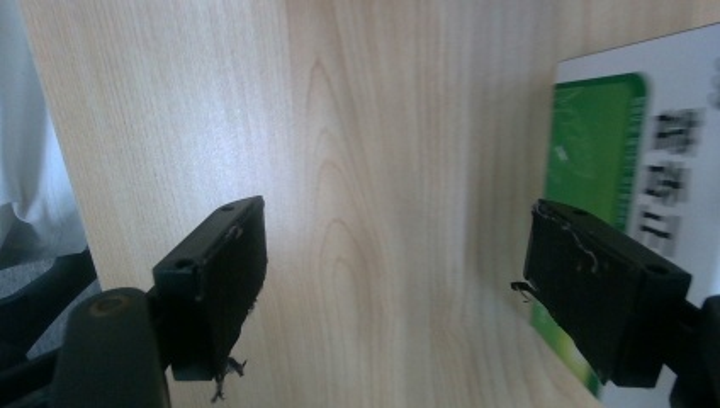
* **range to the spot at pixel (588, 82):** 6.1 inches
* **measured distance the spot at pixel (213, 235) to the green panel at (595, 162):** 5.9 inches
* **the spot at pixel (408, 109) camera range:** 7.1 inches
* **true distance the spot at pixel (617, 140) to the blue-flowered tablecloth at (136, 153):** no blue-flowered tablecloth visible
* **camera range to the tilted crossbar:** no tilted crossbar in this image
